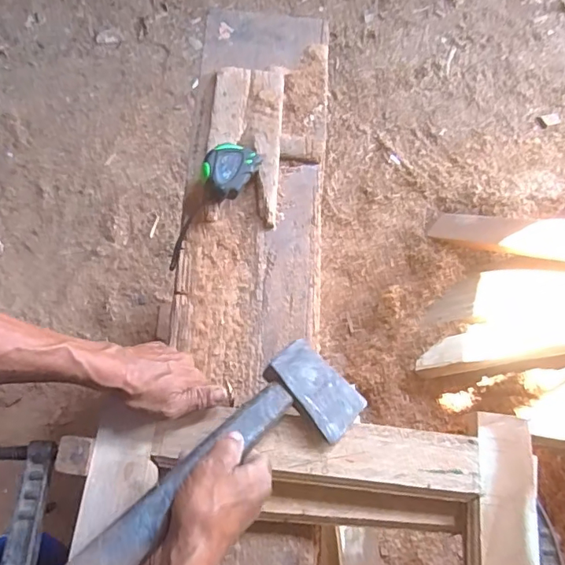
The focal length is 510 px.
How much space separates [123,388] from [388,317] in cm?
90.1

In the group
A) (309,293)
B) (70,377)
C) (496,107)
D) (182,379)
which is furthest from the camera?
(496,107)

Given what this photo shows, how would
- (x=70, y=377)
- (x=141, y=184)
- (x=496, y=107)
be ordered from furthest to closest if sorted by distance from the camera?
(x=496, y=107) → (x=141, y=184) → (x=70, y=377)

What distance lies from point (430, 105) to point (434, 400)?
93.7 cm

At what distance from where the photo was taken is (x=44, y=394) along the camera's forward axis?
4.009ft

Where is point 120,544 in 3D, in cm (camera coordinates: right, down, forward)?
(-13.2, 21.4, 40.1)

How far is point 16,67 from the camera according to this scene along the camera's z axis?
5.100ft

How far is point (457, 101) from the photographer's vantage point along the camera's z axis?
1.617m

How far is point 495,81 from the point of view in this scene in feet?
5.422

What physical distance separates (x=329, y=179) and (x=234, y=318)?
93.3cm

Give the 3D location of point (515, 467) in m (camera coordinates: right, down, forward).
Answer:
(0.254, 0.203, 0.559)

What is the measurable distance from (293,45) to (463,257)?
735 millimetres

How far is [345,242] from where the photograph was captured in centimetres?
142.6

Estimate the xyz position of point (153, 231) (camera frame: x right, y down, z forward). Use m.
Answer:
(-0.359, -0.140, 1.396)

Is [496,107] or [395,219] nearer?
[395,219]

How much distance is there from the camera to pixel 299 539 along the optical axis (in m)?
0.573

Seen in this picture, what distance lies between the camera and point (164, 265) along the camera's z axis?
1.361m

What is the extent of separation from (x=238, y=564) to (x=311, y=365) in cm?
23.8

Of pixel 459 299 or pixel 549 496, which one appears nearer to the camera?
pixel 549 496

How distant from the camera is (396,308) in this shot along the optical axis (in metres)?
1.296

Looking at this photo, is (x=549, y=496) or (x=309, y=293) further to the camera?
(x=549, y=496)

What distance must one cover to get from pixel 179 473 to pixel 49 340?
6.85 inches

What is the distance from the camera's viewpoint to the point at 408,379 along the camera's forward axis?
3.896 ft
